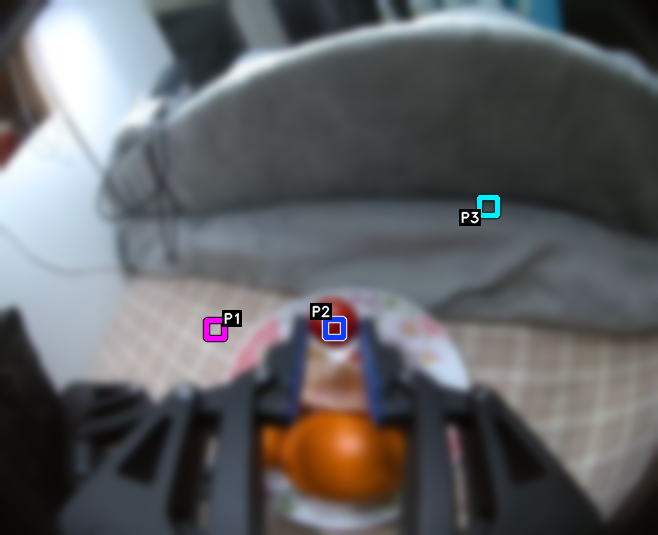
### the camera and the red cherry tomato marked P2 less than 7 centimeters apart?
Nope.

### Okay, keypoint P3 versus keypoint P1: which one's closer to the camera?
Keypoint P3.

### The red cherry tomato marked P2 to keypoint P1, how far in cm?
20.3 centimeters.

